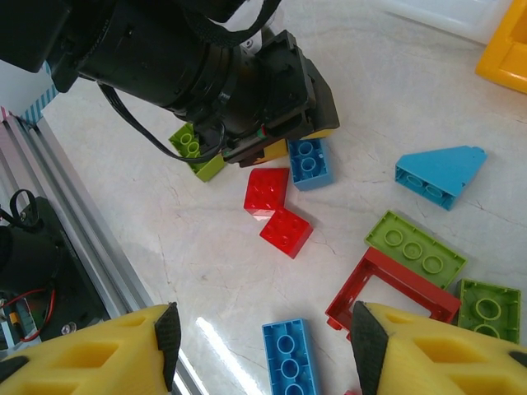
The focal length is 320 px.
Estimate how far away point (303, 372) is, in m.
0.226
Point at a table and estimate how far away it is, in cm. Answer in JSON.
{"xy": [428, 91], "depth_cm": 29.0}
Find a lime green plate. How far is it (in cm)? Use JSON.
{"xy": [416, 249], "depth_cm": 23.8}
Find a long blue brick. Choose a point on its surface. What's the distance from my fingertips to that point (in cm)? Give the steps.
Where the fingertips would meet: pixel (264, 320), depth ≈ 9.3 cm
Long blue brick: pixel (290, 358), depth ≈ 22.9 cm
Forward = object depth − fingertip depth = 22.9 − 9.3 = 13.6 cm
Right of the fingertips ≈ 2.0 cm
Down from the fingertips ≈ 7.9 cm
Total distance = √(forward² + right² + down²) = √(13.6² + 2.0² + 7.9²) = 15.9 cm
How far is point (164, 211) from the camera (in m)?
0.342
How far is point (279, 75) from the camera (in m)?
0.208
